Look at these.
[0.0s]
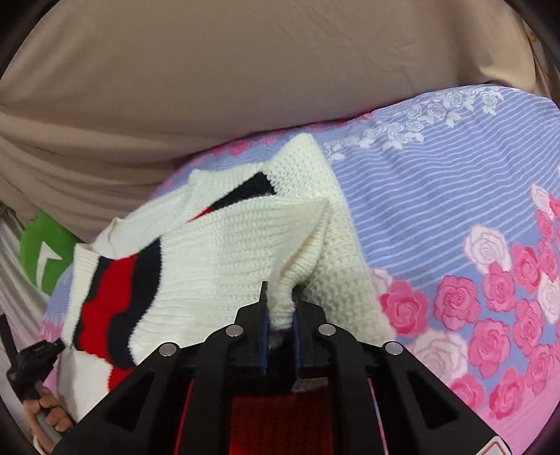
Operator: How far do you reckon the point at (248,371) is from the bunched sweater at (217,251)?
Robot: I get 0.097 m.
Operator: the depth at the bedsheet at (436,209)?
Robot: The depth is 0.114 m.
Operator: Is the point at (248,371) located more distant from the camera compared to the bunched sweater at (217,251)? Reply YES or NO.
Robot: NO
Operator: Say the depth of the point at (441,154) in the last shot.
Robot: Its depth is about 0.127 m.
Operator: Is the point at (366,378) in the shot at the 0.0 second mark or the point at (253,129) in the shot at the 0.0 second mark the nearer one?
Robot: Pretty sure it's the point at (366,378) in the shot at the 0.0 second mark.
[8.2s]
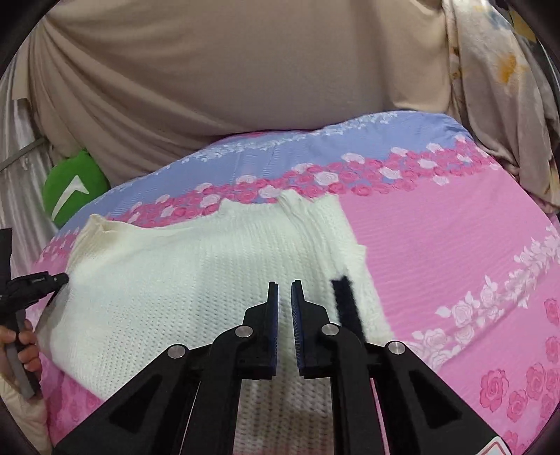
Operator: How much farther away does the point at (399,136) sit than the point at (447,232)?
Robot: 0.168 m behind.
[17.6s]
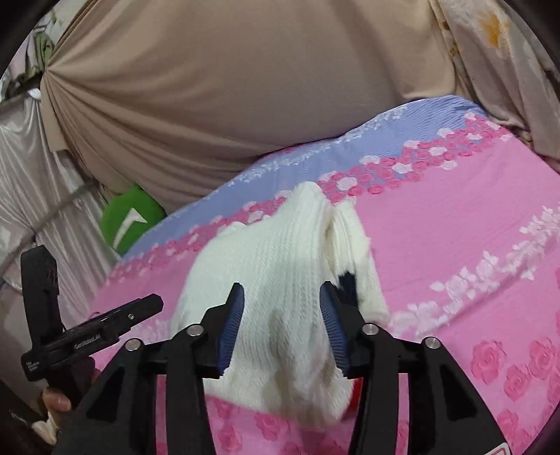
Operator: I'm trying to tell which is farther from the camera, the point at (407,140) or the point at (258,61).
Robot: The point at (258,61) is deeper.
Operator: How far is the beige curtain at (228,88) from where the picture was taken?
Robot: Roughly 0.468 m from the viewpoint.
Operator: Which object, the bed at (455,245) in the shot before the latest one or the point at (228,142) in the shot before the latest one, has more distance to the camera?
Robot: I'd go with the point at (228,142) in the shot before the latest one.
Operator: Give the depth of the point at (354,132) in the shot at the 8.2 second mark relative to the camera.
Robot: It's about 0.404 m away.
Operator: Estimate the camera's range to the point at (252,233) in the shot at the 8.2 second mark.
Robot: It's roughly 0.205 m from the lens.
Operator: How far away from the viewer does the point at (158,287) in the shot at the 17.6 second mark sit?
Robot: 0.425 m.
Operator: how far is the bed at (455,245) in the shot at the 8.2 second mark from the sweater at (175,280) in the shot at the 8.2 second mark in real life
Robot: 0.280 m or so.
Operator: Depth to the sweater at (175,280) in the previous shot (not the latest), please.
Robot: About 0.175 m.
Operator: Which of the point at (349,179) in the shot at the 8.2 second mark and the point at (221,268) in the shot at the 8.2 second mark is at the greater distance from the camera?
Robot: The point at (349,179) in the shot at the 8.2 second mark is further.
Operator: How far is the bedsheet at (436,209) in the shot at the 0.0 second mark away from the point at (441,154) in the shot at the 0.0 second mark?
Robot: roughly 0.054 m
